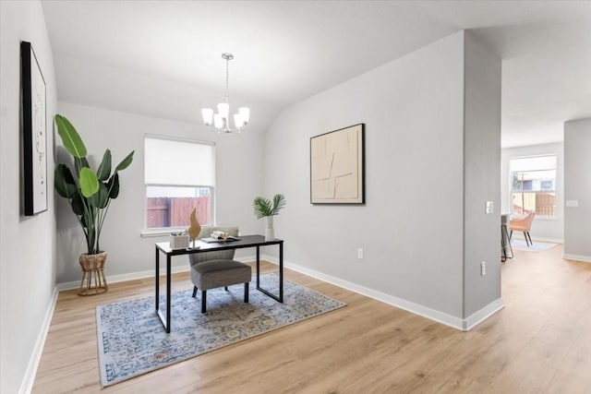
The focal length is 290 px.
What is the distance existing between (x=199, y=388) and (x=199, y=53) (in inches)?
119

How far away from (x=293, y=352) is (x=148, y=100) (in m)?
3.74

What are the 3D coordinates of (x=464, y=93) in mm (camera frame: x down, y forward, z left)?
(-927, 2594, -1510)

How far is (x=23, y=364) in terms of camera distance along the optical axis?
1.70 metres

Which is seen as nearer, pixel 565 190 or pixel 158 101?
pixel 158 101

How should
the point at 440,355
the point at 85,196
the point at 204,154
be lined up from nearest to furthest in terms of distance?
the point at 440,355, the point at 85,196, the point at 204,154

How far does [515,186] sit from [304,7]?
8582 mm

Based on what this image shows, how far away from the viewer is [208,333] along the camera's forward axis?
2502 mm

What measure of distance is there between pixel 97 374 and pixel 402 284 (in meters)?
2.75

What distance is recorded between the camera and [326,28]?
2607 millimetres

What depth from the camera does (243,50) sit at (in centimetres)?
297

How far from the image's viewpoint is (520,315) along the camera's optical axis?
2900 millimetres

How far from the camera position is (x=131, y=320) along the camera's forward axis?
2742mm

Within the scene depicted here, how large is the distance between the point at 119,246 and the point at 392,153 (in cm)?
387

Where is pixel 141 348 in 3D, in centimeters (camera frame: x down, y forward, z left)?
(118, 226, 120)

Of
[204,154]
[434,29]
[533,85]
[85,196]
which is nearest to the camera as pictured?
[434,29]

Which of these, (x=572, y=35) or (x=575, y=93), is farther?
(x=575, y=93)

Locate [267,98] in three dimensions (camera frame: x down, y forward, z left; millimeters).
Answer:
(-1524, 4465, 434)

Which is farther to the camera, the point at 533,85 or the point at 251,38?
the point at 533,85

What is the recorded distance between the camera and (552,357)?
214 cm

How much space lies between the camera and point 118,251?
4.09 meters

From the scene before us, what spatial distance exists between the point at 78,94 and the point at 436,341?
482cm

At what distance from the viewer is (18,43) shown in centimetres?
163
